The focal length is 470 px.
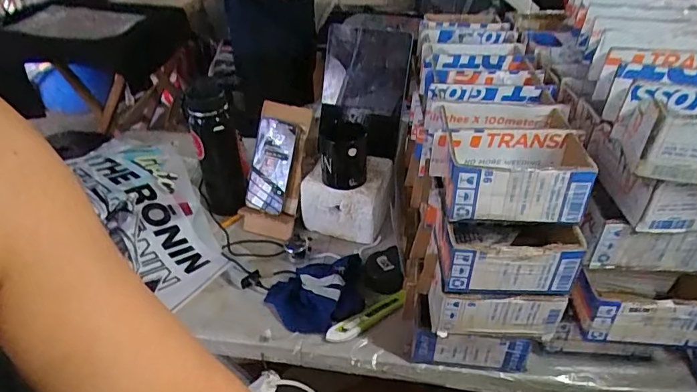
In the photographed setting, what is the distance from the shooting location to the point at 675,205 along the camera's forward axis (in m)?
0.533

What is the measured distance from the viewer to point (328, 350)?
70.1cm

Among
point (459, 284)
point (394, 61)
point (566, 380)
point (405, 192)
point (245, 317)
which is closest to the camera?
point (459, 284)

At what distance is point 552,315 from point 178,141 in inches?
37.70

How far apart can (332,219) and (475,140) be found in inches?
14.98

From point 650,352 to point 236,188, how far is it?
2.471ft

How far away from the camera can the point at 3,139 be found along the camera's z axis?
210mm

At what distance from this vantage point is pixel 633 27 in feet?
2.176

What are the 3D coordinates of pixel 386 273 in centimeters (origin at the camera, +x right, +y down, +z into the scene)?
(6.4, 13.0, 79.3)

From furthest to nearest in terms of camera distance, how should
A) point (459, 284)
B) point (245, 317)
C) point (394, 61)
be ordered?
point (394, 61), point (245, 317), point (459, 284)

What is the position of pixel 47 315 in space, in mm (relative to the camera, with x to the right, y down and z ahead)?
(-137, 54, 215)

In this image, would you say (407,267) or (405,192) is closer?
(407,267)

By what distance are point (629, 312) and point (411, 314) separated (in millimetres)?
291

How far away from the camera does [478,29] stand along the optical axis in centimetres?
93.0

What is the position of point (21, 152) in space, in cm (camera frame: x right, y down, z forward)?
(-14.8, -2.0, 21.5)

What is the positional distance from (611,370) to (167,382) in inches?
25.12

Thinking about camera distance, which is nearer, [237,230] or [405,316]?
[405,316]

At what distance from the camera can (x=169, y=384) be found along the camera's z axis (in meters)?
0.263

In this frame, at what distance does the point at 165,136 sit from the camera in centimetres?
125.7

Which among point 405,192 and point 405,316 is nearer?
point 405,316

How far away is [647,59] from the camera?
0.584 metres

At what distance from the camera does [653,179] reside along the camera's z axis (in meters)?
0.516
